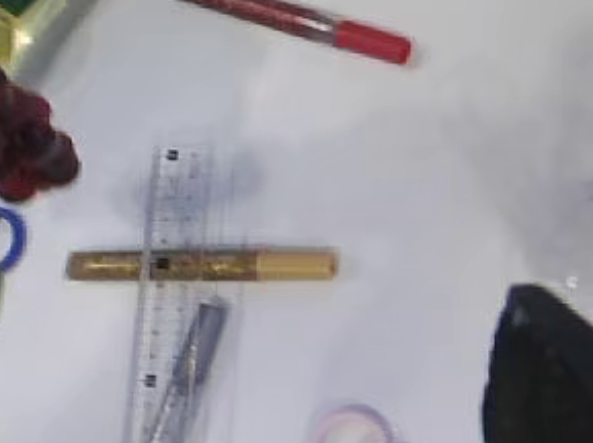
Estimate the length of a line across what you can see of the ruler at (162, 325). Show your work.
Real size ~ 2.4 cm
Edges: (137, 322), (188, 328)
Apparent size = sqrt((188 - 137)**2 + (328 - 322)**2) = 51 px
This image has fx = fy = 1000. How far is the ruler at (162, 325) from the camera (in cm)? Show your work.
Distance = focal length * real size / apparent size = 1000 * 2.4 / 51 = 47.1 cm
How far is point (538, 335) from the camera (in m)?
0.102
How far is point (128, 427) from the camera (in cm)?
43.0
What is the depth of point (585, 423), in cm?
9.1
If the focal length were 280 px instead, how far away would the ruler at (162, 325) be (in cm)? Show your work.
Distance = focal length * real size / apparent size = 280 * 2.4 / 51 = 13.2 cm
